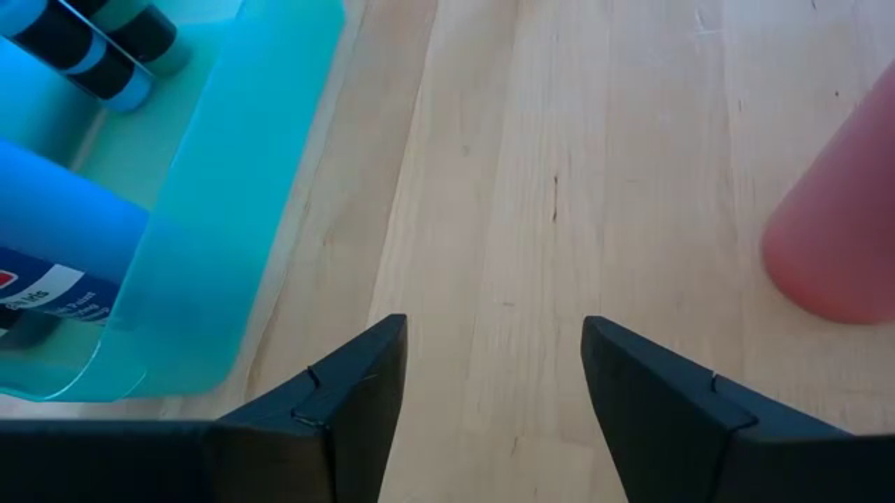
Does the translucent green tray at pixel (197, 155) lie left or right of the jaws? left
The pink bottle: left or right of the hand? right
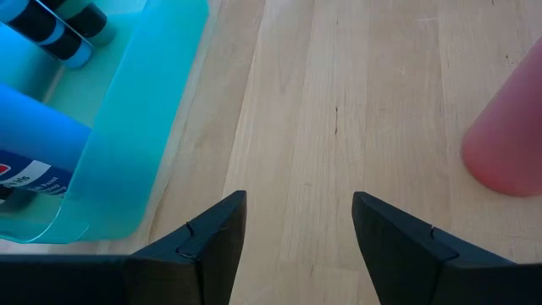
Does the translucent green tray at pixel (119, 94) lie left or right of the jaws? left
The pink bottle: left or right of the hand? right
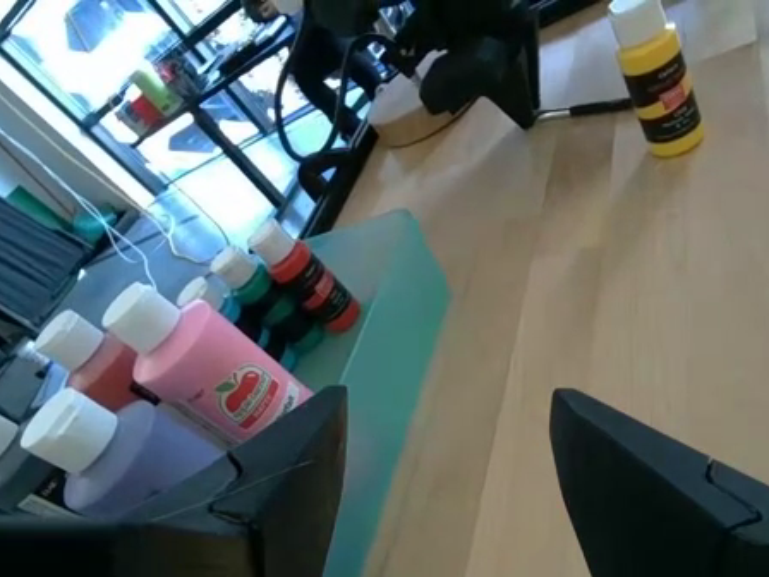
Does the red paint bottle at pixel (301, 273) lie left or right of the jaws? left
The translucent green tray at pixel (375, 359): left or right of the hand? left
